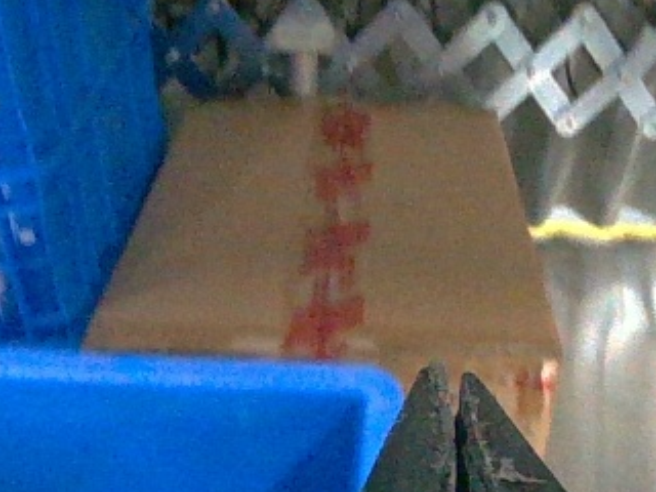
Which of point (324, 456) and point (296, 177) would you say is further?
point (296, 177)

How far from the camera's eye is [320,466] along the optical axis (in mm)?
406

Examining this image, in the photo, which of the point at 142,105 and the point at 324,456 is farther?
the point at 142,105

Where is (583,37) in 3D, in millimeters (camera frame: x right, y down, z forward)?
(338, -276, 1058)

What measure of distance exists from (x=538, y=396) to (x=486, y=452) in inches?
25.77

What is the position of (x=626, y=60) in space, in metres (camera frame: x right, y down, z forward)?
(0.398, -0.248, 1.065)

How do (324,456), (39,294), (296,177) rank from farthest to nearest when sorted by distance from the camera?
1. (296,177)
2. (39,294)
3. (324,456)

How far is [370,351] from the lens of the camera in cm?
69.3

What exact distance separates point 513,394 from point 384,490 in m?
0.694

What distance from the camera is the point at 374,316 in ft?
2.363

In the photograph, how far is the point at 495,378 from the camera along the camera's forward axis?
0.736 metres

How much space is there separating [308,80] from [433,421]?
100.5 cm

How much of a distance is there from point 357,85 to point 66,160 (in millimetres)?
538

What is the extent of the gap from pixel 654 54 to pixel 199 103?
60.4 cm

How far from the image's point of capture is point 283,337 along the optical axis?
0.683 meters

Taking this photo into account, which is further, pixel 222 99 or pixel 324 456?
pixel 222 99

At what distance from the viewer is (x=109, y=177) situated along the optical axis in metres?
0.738

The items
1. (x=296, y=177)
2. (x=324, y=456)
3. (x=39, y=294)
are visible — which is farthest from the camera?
(x=296, y=177)

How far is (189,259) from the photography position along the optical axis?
0.774 metres

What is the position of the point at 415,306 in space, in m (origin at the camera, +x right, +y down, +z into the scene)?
(0.078, 0.054, 0.735)

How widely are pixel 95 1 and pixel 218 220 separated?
247 millimetres

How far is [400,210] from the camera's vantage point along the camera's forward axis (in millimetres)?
860

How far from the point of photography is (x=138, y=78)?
0.837 metres
